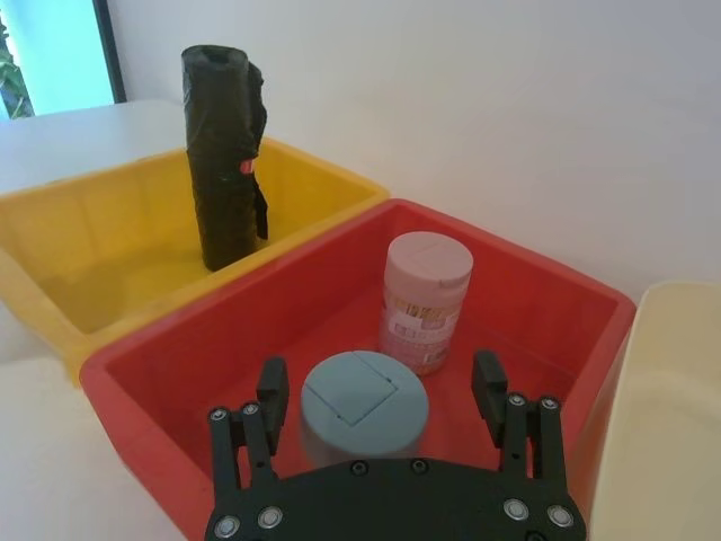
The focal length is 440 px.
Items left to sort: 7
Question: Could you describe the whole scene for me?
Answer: Open bins in different colours sit side by side on a white surface against a pale wall. Some of them hold items, including lidded containers and an upright black roll. My black gripper reaches in from the bottom of the view, with its fingers on either side of a blue-lidded container.

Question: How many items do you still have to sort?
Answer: I have 7 items left to sort.

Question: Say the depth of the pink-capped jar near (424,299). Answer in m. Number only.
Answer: 0.246

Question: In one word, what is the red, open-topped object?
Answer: Bin

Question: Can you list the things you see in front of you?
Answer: I see a yellow bin, a red bin, part of a cream bin, a black plastic roll, a pink-lidded container, a blue-lidded container and my gripper.

